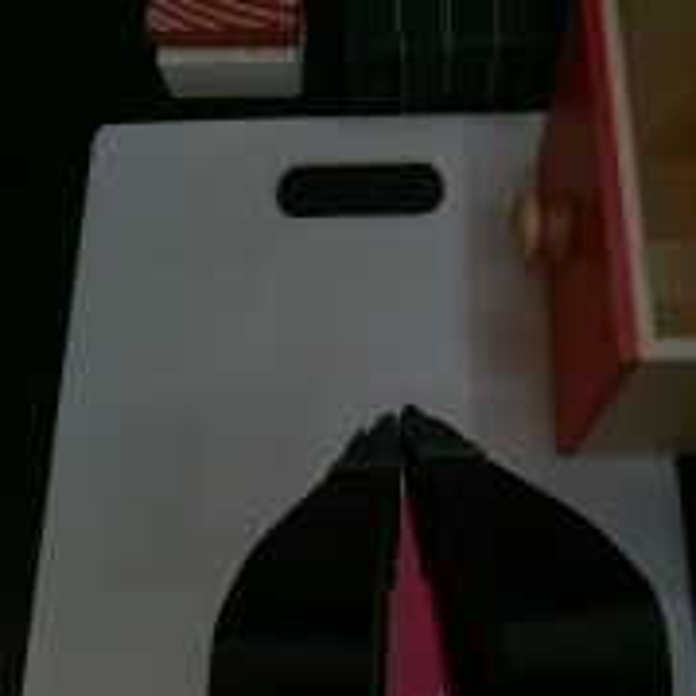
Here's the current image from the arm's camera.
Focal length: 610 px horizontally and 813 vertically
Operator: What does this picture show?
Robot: A dark gripper reaches over a white cutting board, with an open red-fronted wooden drawer at the right and red-and-white and dark green objects at the top.
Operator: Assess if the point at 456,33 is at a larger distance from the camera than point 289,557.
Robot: Yes.
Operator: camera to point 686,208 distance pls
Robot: About 26.7 cm.
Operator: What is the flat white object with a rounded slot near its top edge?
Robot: A cutting board
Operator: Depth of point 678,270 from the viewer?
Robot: About 25.9 cm.
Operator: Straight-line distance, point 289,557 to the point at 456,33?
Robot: About 23.9 cm.
